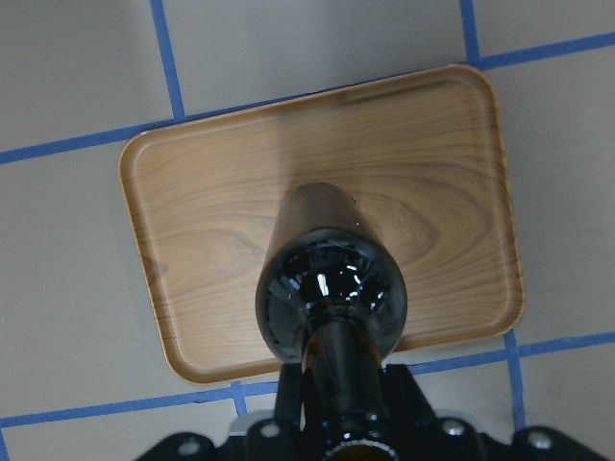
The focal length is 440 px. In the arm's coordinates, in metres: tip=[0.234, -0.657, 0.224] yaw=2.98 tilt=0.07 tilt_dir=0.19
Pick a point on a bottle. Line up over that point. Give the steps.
Bottle: pixel (332, 299)
Where the gripper would land: (342, 265)
Error right in the image ≈ -0.005 m
Error up in the image ≈ 0.028 m (measured parallel to the ground, though from here the point appears below the landing spot)
Image right, in the arm's axes = (cos(yaw), sin(yaw)) = (cos(2.98), sin(2.98)) = (-0.987, 0.161)
Image up, in the arm's axes = (-sin(yaw), cos(yaw)) = (-0.161, -0.987)
Move = error right · image right + error up · image up = -0.005 · (-0.987, 0.161) + 0.028 · (-0.161, -0.987) = (0.000, -0.028) m
Goal = tip + move = (0.234, -0.657) + (0.000, -0.028) = (0.234, -0.685) m
Distance to move = √(0.000² + (-0.028)²) = 0.028 m
Lined up before the move (within 0.02 m)? 0.028 ≥ 0.02, so no
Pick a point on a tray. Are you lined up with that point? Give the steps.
Tray: pixel (212, 192)
Where the gripper would land: (342, 265)
Error right in the image ≈ -0.109 m
Error up in the image ≈ 0.063 m
Image right, in the arm's axes = (cos(yaw), sin(yaw)) = (cos(2.98), sin(2.98)) = (-0.987, 0.161)
Image up, in the arm's axes = (-sin(yaw), cos(yaw)) = (-0.161, -0.987)
Move = error right · image right + error up · image up = -0.109 · (-0.987, 0.161) + 0.063 · (-0.161, -0.987) = (0.097, -0.080) m
Goal = tip + move = (0.234, -0.657) + (0.097, -0.080) = (0.331, -0.737) m
Distance to move = √(0.097² + (-0.080)²) = 0.126 m
Lined up (within 0.02 m)? 0.126 ≥ 0.02, so no
